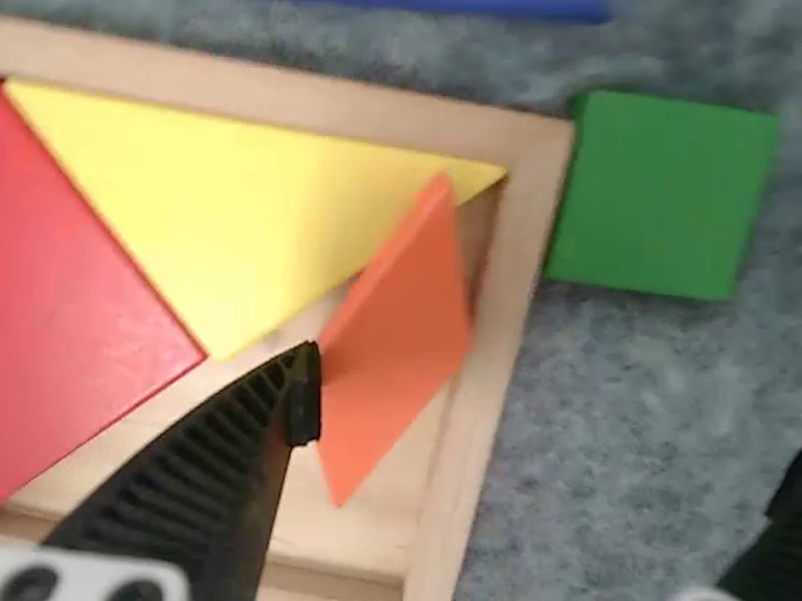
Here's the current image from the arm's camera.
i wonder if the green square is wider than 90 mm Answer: nope
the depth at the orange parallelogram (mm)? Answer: 134
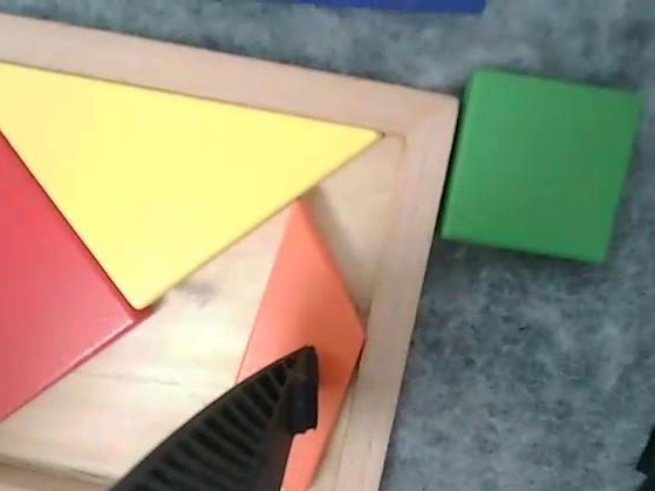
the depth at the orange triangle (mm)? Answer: 135
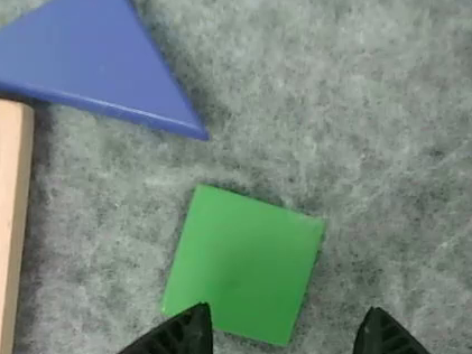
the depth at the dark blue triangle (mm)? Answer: 132
